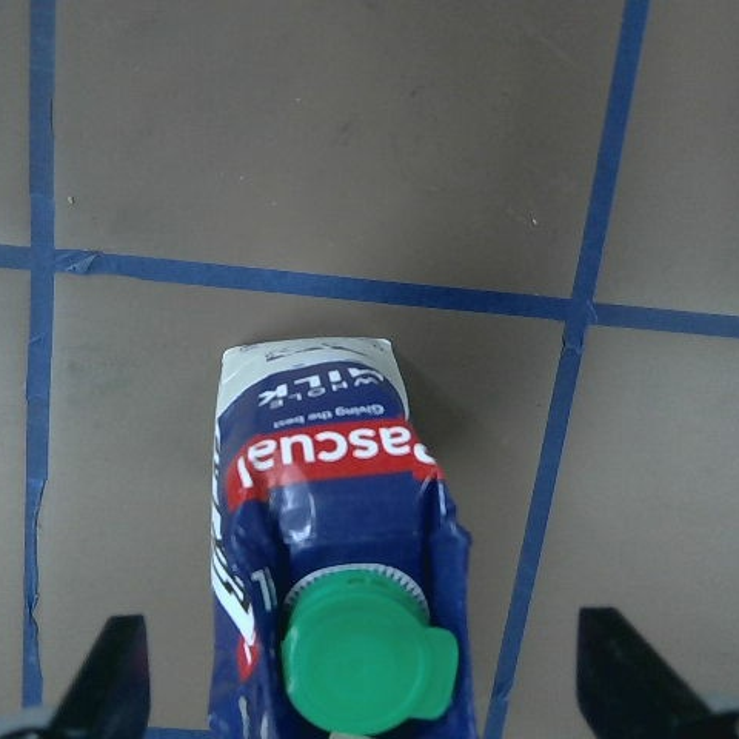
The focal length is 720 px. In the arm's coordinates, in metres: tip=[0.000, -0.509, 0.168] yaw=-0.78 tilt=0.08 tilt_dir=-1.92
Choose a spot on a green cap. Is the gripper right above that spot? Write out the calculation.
Green cap: pixel (365, 659)
Where the gripper would land: (357, 627)
Gap right in the image ~ 0.000 m
Gap up in the image ~ 0.004 m
Image right, in the arm's axes = (cos(yaw), sin(yaw)) = (cos(-0.78), sin(-0.78)) = (0.711, -0.703)
Image up, in the arm's axes = (-sin(yaw), cos(yaw)) = (0.703, 0.711)
Move = gap right * image right + gap up * image up = 0.000 * (0.711, -0.703) + 0.004 * (0.703, 0.711) = (0.003, 0.003) m
New position = tip + move = (0.000, -0.509) + (0.003, 0.003) = (0.003, -0.506) m
Length of the move = sqrt(0.003**2 + 0.003**2) = 0.004 m
Lined up (within 0.02 m)? 0.004 < 0.02, so yes
